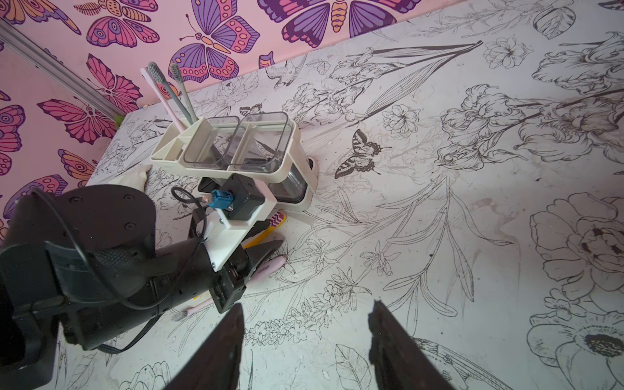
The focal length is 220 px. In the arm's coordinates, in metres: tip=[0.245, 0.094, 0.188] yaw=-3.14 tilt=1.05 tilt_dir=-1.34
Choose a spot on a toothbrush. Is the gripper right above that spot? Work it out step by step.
Toothbrush: at (180, 126)
Where the gripper would land: (368, 327)
Offset right in the picture ≈ -0.246 m
Offset up in the picture ≈ 0.260 m
Picture right, in the arm's axes = (cos(yaw), sin(yaw)) = (cos(-3.14), sin(-3.14)) = (-1.000, -0.002)
Picture up, in the arm's axes = (-sin(yaw), cos(yaw)) = (0.002, -1.000)
Move = offset right × picture right + offset up × picture up = -0.246 × (-1.000, -0.002) + 0.260 × (0.002, -1.000) = (0.247, -0.260) m
New position = tip + move = (0.245, 0.094) + (0.247, -0.260) = (0.492, -0.166) m
Length of the move = √(0.247² + (-0.260)²) = 0.359 m
Lined up (within 0.02 m)? 0.359 ≥ 0.02, so no
